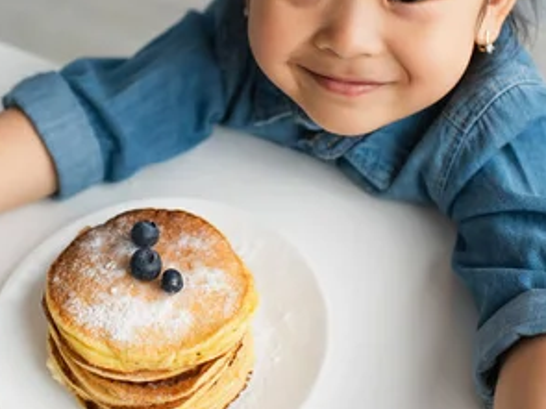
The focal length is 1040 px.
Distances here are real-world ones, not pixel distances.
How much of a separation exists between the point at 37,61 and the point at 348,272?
1.18ft

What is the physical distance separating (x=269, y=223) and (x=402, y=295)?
12cm

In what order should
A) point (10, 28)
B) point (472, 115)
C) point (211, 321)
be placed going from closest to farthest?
1. point (211, 321)
2. point (472, 115)
3. point (10, 28)

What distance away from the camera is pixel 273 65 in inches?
30.7

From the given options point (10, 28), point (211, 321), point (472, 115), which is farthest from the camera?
point (10, 28)

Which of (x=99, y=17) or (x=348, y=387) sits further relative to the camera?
(x=99, y=17)

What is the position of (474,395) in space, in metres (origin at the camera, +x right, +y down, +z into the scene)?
(0.14, 0.13, 0.74)

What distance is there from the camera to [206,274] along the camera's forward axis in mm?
706

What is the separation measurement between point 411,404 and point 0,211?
0.37 metres

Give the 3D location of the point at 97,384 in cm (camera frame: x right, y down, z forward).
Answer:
(-12, 12, 69)

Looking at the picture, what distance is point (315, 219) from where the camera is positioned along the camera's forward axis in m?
0.85

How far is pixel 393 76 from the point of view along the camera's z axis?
0.76 meters

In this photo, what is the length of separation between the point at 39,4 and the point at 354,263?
1.59m

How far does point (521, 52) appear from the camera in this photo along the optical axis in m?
0.86

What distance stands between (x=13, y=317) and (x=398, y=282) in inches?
11.4

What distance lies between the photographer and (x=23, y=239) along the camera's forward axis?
837 mm

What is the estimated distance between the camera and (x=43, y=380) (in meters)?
0.72

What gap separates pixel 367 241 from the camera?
831 mm

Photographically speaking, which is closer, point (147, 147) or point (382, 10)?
point (382, 10)

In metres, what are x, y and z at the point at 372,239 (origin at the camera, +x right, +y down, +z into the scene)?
(0.08, 0.03, 0.83)

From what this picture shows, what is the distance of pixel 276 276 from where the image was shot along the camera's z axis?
0.78 meters

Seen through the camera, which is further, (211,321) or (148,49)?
(148,49)

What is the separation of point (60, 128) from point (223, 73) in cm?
15
